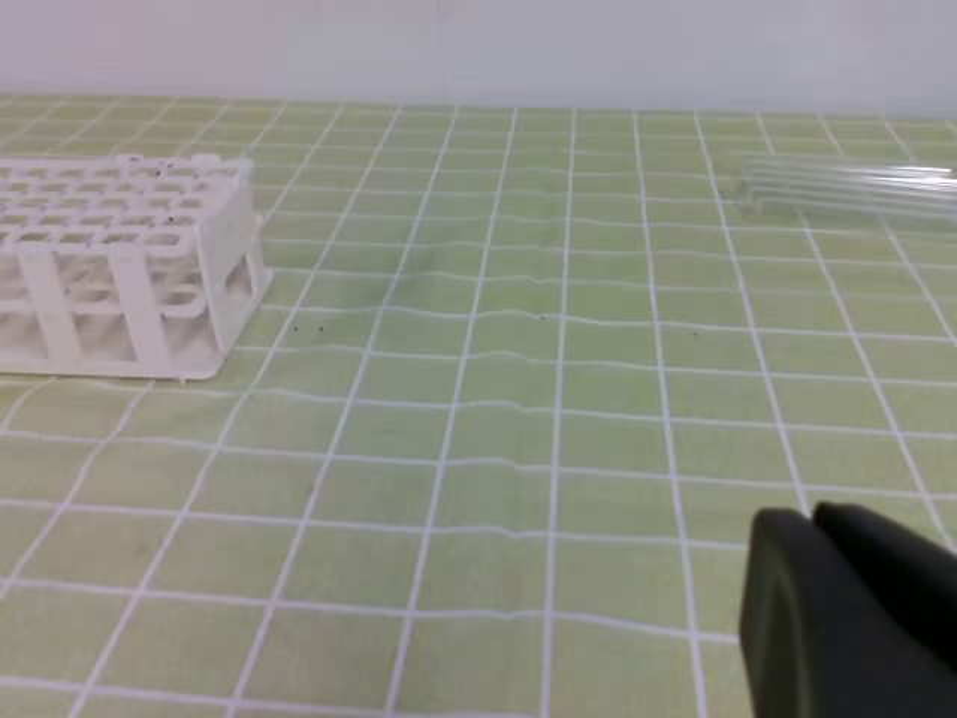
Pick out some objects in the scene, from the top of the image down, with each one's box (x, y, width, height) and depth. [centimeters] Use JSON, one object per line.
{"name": "clear plastic tube", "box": [737, 154, 220, 69], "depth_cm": 61.1}
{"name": "white plastic test tube rack", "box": [0, 156, 271, 222], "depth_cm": 38.5}

